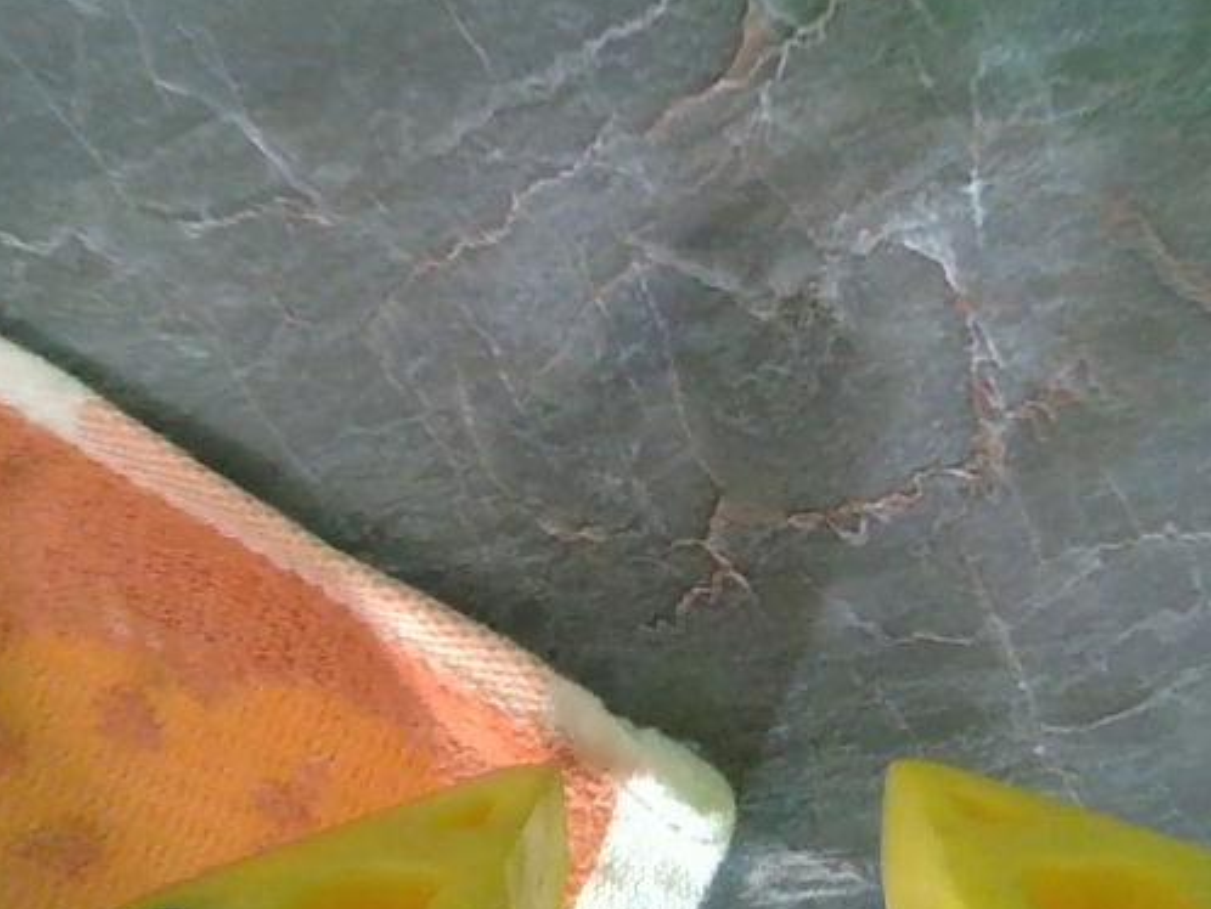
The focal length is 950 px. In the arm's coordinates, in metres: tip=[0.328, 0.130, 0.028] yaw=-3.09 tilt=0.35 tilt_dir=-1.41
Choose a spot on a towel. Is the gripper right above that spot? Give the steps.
Towel: at (178, 686)
Spot straight below the gripper: (727, 765)
Error right in the picture ≈ -0.060 m
Error up in the picture ≈ 0.008 m
Picture right, in the arm's axes = (cos(yaw), sin(yaw)) = (cos(-3.09), sin(-3.09)) = (-0.999, -0.052)
Picture up, in the arm's axes = (-sin(yaw), cos(yaw)) = (0.052, -0.999)
Move = error right * picture right + error up * picture up = -0.060 * (-0.999, -0.052) + 0.008 * (0.052, -0.999) = (0.060, -0.005) m
Target = tip + move = (0.328, 0.130) + (0.060, -0.005) = (0.388, 0.125) m
Length of the move = sqrt(0.060^2 + (-0.005)^2) = 0.060 m
Lined up (within 0.02 m)? 0.060 >= 0.02, so no
